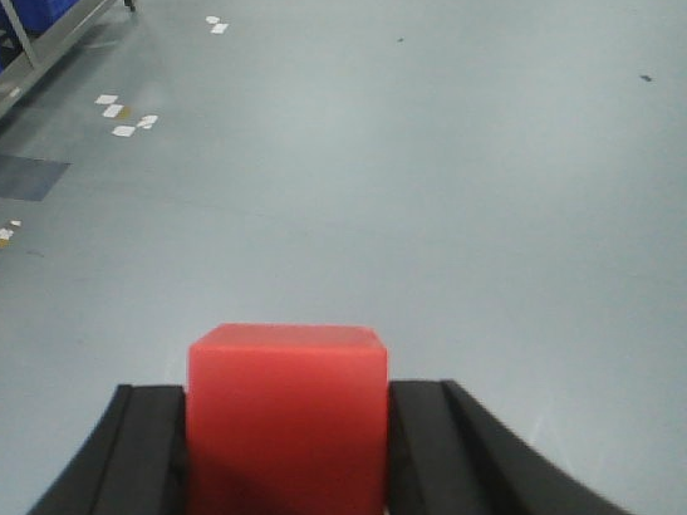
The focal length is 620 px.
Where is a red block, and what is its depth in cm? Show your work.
Location: (289, 400)
Edges: (187, 433), (385, 438)
Size in the image = √((385 − 187)² + (438 − 433)²) = 198 px
Physical size ≈ 3.3 cm
Distance from the camera = focal length × physical size / size in the image = 620 × 3.3 / 198 = 10.3 cm
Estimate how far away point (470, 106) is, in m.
1.759
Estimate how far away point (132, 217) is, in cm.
163.2
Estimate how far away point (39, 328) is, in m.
1.465
